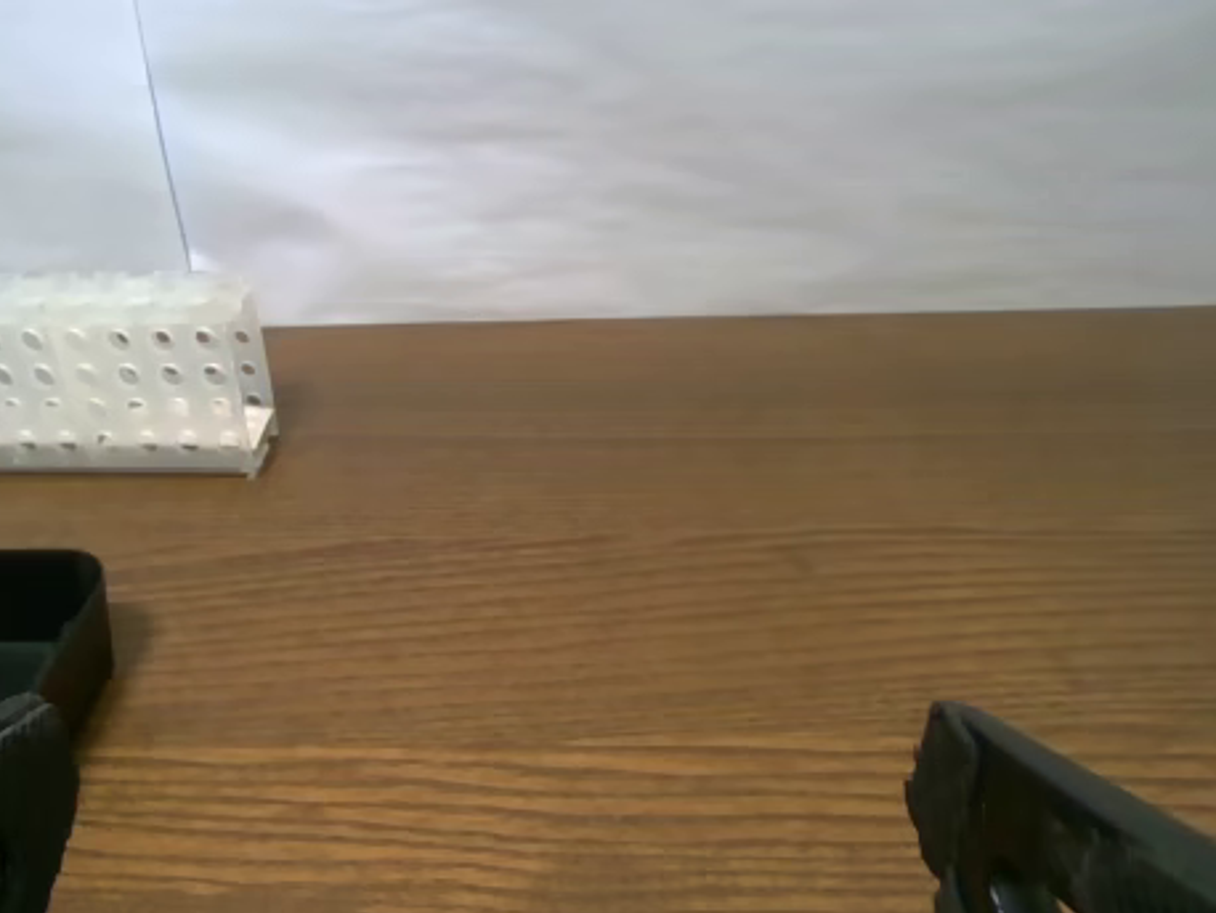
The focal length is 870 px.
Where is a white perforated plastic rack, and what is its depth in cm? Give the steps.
Pixel: (73, 372)
Edge pixels: (76, 274), (76, 468)
Size in pixels = 468 - 274 = 194 px
True size ~ 10.2 cm
Depth = focal length * true size / size in pixels = 870 * 10.2 / 194 = 45.7 cm
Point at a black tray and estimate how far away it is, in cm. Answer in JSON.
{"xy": [19, 598], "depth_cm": 33.9}
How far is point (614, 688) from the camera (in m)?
0.329
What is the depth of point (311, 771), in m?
0.301
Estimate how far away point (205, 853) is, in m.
0.276
